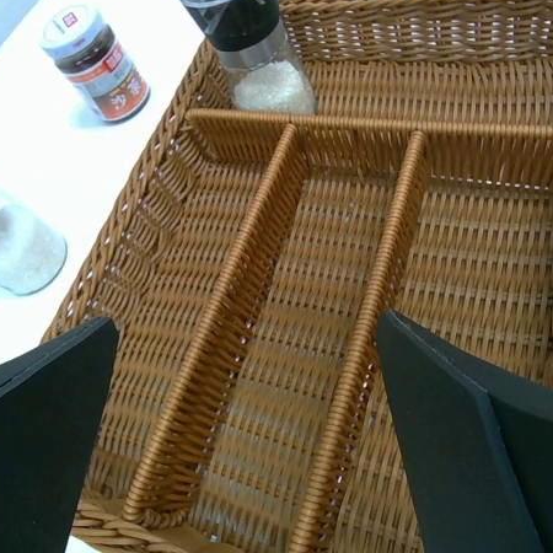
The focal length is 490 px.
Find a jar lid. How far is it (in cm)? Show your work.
Location: (75, 27)
Edge pixels: (47, 54), (93, 8)
Apparent size = sqrt((93 - 47)**2 + (54 - 8)**2) = 65 px
True size ~ 5.6 cm
Depth = focal length * true size / apparent size = 490 * 5.6 / 65 = 42.2 cm
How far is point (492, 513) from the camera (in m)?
0.076
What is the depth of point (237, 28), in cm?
29.5
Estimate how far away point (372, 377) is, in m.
0.267
